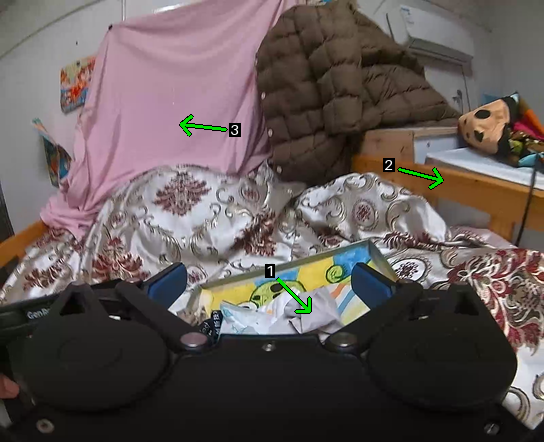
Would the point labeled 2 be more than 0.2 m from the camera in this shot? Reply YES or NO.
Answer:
YES
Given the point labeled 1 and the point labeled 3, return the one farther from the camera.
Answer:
The point labeled 3
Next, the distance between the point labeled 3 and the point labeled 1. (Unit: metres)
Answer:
0.987 m
